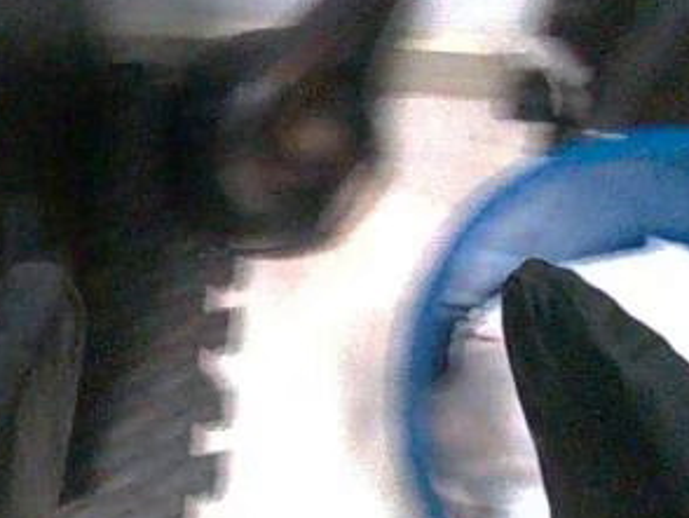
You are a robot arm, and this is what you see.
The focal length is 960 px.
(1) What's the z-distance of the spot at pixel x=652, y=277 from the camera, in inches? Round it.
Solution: About 24 in from the camera.
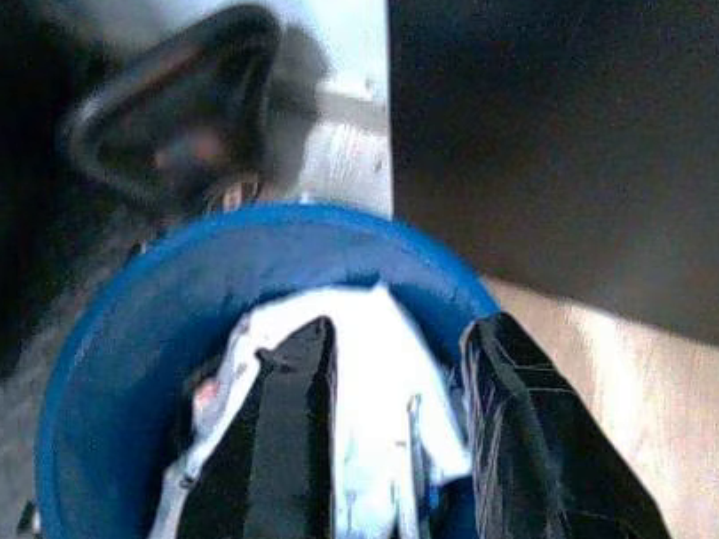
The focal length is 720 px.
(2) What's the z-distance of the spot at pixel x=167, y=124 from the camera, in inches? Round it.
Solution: About 27 in from the camera.
